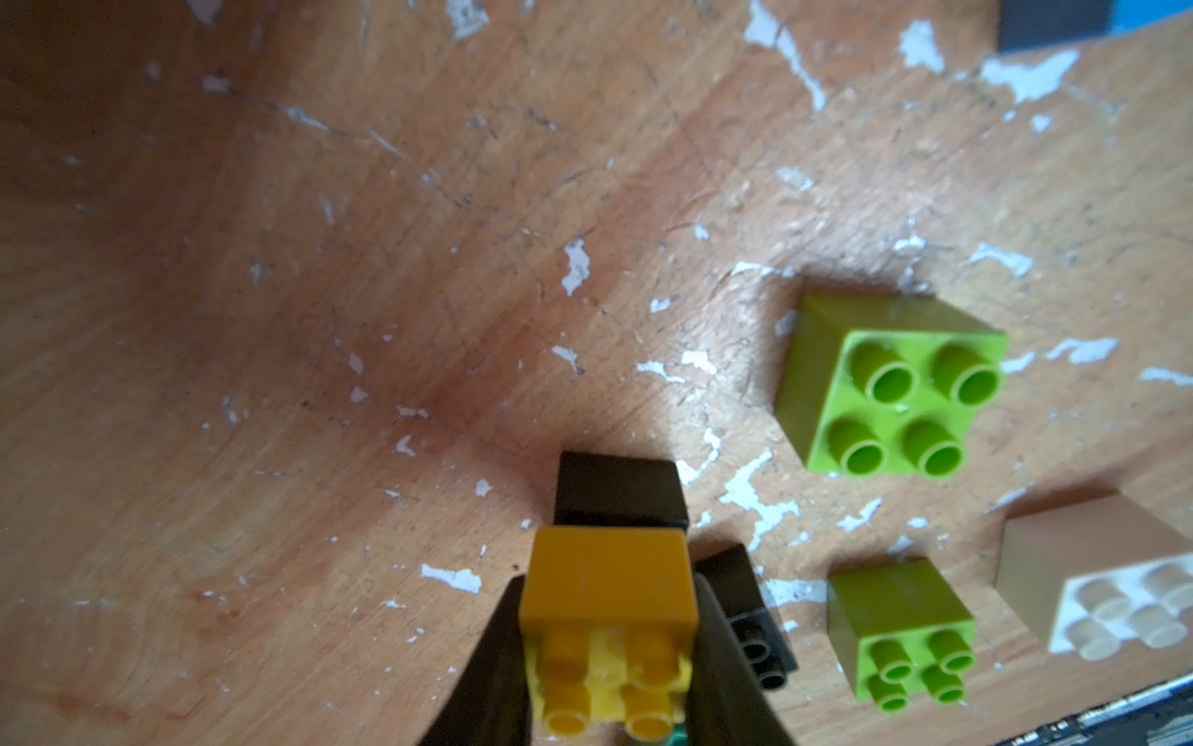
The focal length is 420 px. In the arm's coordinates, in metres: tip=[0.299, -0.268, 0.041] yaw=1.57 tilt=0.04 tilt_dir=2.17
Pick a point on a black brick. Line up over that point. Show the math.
Black brick: pixel (617, 492)
Spot straight below the gripper: (604, 598)
Offset right in the picture ≈ 0.004 m
Offset up in the picture ≈ 0.016 m
Picture right, in the arm's axes = (cos(yaw), sin(yaw)) = (cos(1.57), sin(1.57)) = (0.001, 1.000)
Picture up, in the arm's axes = (-sin(yaw), cos(yaw)) = (-1.000, 0.001)
Move = offset right × picture right + offset up × picture up = 0.004 × (0.001, 1.000) + 0.016 × (-1.000, 0.001) = (-0.016, 0.004) m
New position = tip + move = (0.299, -0.268) + (-0.016, 0.004) = (0.283, -0.264) m
Length of the move = √((-0.016)² + 0.004²) = 0.016 m
Already lined up (within 0.02 m)? 0.016 < 0.02, so yes
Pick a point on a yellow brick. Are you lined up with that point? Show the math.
Yellow brick: pixel (609, 582)
Spot straight below the gripper: (604, 598)
Offset right in the picture ≈ 0.001 m
Offset up in the picture ≈ 0.019 m
Picture right, in the arm's axes = (cos(yaw), sin(yaw)) = (cos(1.57), sin(1.57)) = (0.001, 1.000)
Picture up, in the arm's axes = (-sin(yaw), cos(yaw)) = (-1.000, 0.001)
Move = offset right × picture right + offset up × picture up = 0.001 × (0.001, 1.000) + 0.019 × (-1.000, 0.001) = (-0.019, 0.001) m
New position = tip + move = (0.299, -0.268) + (-0.019, 0.001) = (0.280, -0.267) m
Length of the move = √((-0.019)² + 0.001²) = 0.019 m
Lined up (within 0.02 m)? 0.019 < 0.02, so yes
